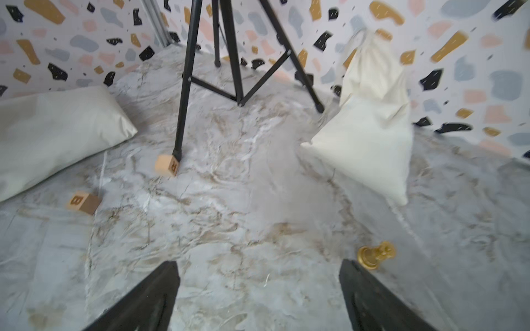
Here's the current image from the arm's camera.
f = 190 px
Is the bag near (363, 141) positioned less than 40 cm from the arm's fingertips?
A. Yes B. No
A

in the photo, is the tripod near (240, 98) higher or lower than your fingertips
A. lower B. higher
B

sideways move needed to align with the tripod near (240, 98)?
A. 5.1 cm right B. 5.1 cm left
B

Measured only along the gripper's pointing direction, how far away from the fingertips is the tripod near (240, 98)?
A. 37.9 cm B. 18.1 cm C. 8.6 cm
A

